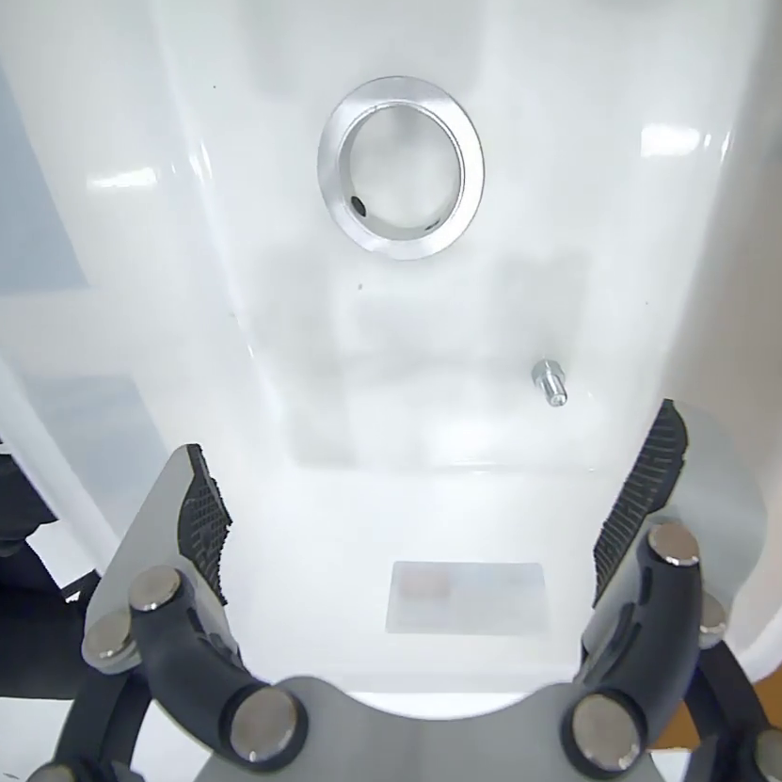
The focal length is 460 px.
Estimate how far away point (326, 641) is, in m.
0.158
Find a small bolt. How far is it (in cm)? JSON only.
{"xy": [551, 381], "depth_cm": 17.9}
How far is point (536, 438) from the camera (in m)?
0.209
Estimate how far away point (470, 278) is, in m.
0.165
